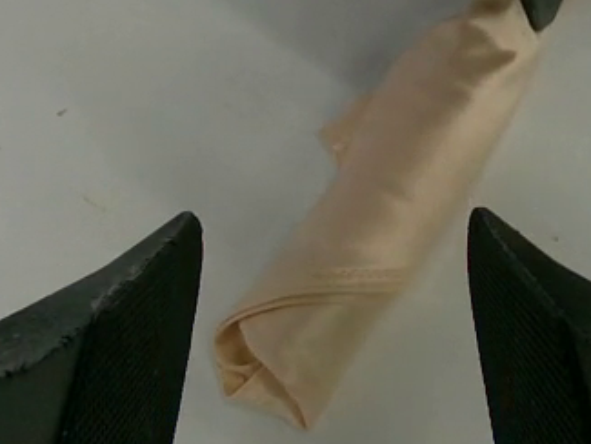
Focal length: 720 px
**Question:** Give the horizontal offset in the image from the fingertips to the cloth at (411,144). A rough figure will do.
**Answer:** 1 inch right.

